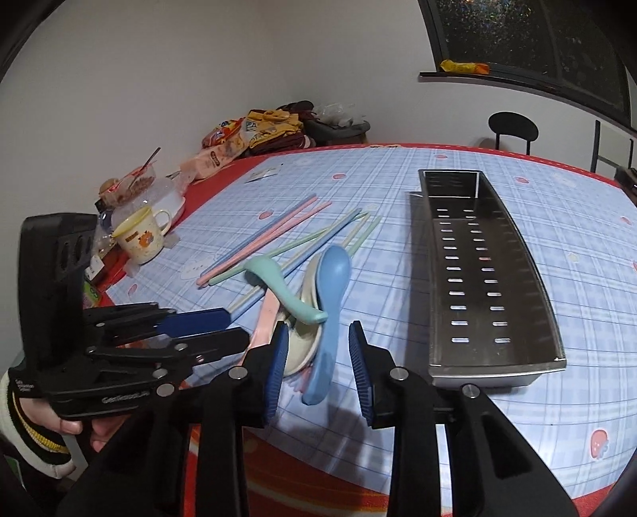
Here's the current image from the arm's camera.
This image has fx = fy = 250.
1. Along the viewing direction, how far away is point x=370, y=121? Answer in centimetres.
113.5 cm
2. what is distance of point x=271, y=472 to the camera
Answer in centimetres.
11.7 cm
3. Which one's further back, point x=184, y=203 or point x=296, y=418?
point x=184, y=203
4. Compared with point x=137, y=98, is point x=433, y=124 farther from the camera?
yes
